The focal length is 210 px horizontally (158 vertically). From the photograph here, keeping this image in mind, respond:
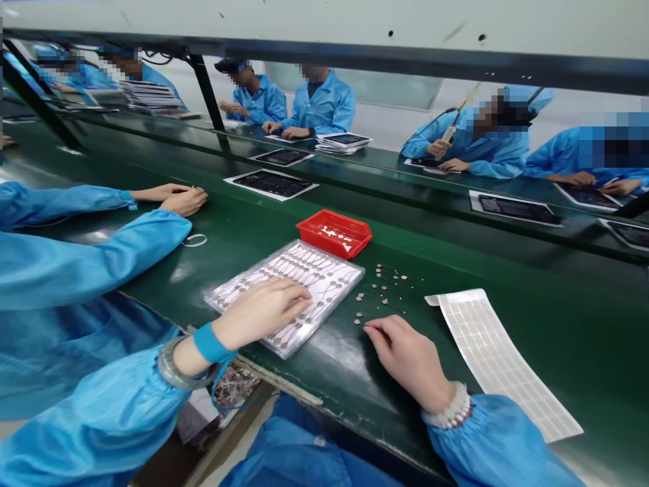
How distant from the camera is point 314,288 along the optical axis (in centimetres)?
35.9

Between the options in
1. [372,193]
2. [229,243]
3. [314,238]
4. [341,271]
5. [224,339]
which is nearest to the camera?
[224,339]

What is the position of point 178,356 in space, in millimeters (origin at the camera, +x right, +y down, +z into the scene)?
(-140, 145, 214)

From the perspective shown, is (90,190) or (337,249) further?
(90,190)

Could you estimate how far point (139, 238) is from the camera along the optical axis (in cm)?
42.5

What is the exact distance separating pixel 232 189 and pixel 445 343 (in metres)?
0.756

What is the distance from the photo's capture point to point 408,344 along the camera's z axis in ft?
0.824

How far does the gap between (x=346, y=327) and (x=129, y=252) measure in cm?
41.2

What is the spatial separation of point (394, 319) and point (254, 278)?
24.0 centimetres

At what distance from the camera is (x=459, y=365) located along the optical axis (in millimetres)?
305

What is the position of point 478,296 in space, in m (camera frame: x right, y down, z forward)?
(0.275, 0.124, 0.358)

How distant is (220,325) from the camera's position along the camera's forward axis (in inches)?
9.19

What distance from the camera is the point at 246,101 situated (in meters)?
1.519

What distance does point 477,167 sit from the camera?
37.48 inches

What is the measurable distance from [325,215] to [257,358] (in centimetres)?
38.3

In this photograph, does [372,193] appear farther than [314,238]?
Yes

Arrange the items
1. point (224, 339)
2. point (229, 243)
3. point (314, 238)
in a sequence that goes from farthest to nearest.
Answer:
point (229, 243) > point (314, 238) > point (224, 339)

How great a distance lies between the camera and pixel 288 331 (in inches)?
11.88

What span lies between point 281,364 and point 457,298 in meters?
0.314

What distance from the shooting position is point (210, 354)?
0.711ft

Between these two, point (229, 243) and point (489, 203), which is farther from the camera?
point (489, 203)

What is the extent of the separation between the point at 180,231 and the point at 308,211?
326mm

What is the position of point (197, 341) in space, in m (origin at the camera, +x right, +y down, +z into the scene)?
(-0.127, 0.132, 0.223)
